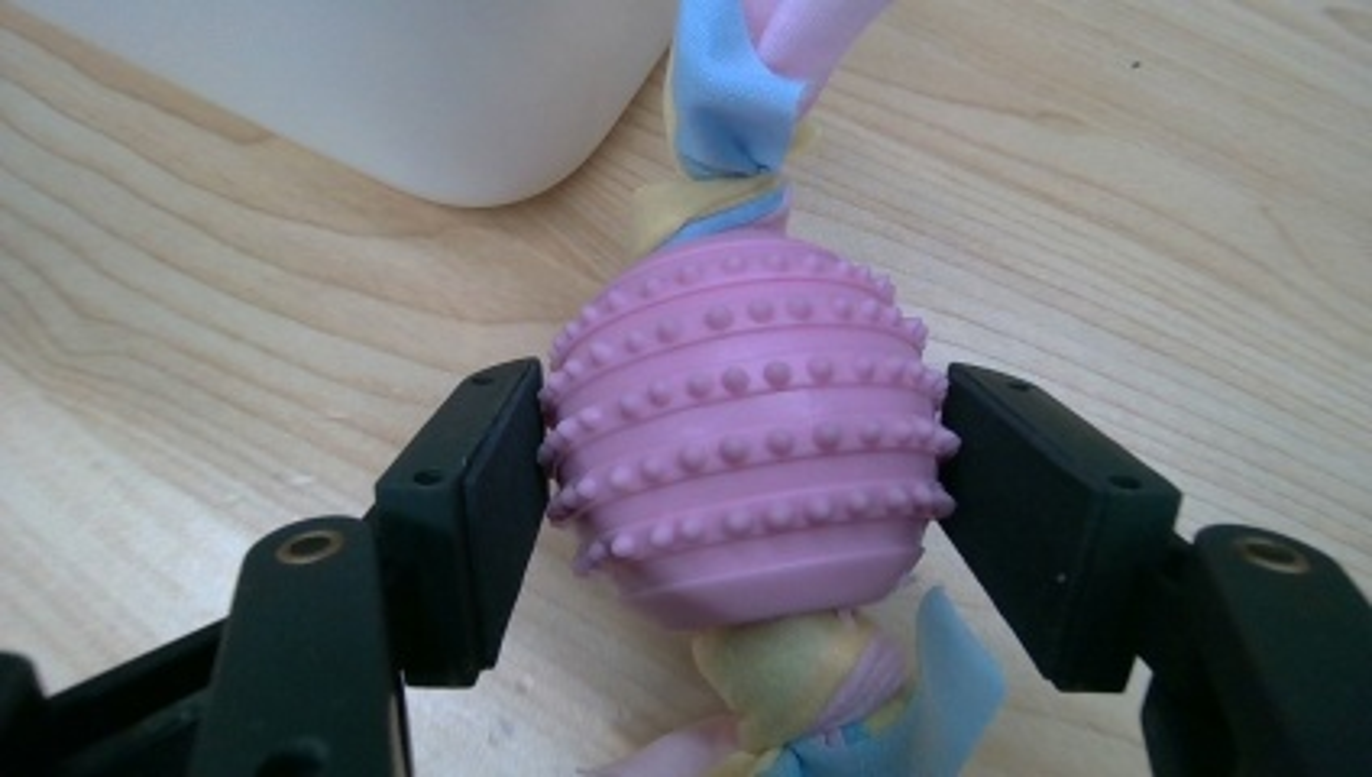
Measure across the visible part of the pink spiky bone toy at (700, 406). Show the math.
True size ~ 4.8 cm
Edges: (550, 432), (929, 368)
Size in the image = sqrt((929 - 550)**2 + (432 - 368)**2) = 384 px
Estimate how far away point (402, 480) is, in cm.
7.1
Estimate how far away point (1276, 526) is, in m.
0.14
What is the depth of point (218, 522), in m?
0.15
